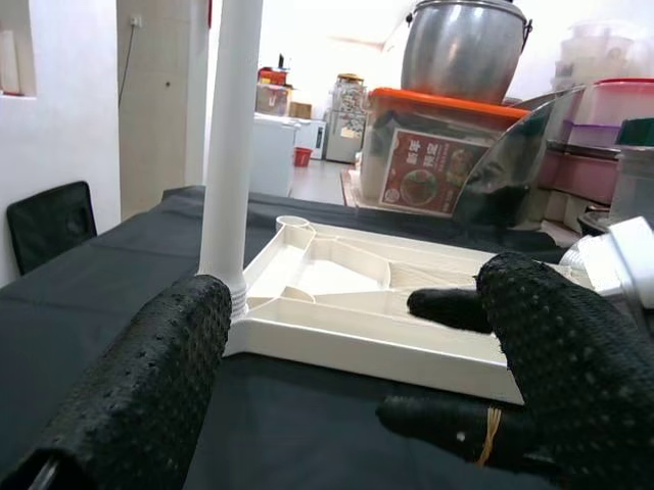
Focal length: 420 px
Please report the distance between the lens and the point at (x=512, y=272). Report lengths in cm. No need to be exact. 9 cm.
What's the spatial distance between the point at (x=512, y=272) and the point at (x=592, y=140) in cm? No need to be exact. 112 cm.
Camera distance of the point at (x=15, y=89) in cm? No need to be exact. 121 cm.
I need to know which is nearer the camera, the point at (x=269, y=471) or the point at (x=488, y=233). The point at (x=269, y=471).
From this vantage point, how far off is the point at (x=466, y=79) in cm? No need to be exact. 101 cm.
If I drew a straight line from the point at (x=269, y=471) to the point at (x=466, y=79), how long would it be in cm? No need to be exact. 101 cm.
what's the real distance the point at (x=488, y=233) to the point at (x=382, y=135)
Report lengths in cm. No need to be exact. 35 cm.
